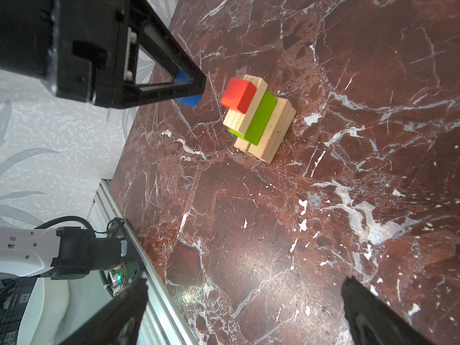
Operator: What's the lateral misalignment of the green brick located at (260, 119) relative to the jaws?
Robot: 25 millimeters to the right or so.
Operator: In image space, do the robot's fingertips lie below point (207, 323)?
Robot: No.
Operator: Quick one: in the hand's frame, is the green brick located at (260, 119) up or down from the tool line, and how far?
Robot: Go 37 millimeters up.
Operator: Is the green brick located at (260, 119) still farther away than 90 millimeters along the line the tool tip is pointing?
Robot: yes
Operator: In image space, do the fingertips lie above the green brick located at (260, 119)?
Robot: No.
